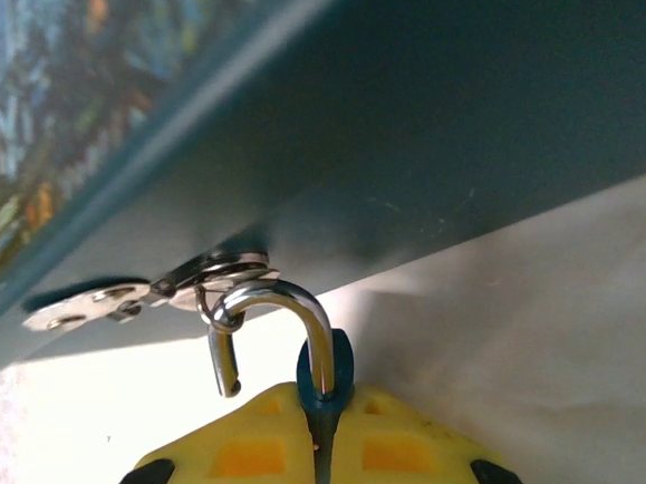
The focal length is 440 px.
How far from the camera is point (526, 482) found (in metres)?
0.080

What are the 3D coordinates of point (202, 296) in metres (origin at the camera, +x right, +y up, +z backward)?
(-0.020, -0.009, -0.073)

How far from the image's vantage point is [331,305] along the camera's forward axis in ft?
0.371

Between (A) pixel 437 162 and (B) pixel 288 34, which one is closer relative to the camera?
(B) pixel 288 34

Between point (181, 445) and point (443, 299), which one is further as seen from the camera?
point (443, 299)

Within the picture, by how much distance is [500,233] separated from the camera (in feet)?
0.282

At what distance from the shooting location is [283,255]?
7.4 centimetres

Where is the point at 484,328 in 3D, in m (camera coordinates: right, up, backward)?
(0.032, -0.017, -0.087)

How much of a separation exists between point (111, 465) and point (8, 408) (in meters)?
0.164

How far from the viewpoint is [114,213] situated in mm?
46

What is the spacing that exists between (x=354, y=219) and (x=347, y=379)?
1.40 inches

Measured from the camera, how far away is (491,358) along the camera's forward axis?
0.282 ft

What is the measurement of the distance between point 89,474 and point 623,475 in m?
0.223

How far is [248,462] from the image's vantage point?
0.072m

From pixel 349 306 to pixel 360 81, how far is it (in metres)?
0.078

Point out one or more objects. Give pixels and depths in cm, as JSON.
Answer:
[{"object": "tiny blue-headed key", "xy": [325, 378], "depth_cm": 8.1}, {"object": "silvery shackle", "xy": [283, 299], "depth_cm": 7.3}]

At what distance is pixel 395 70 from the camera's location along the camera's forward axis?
0.123 ft

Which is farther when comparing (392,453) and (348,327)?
(348,327)
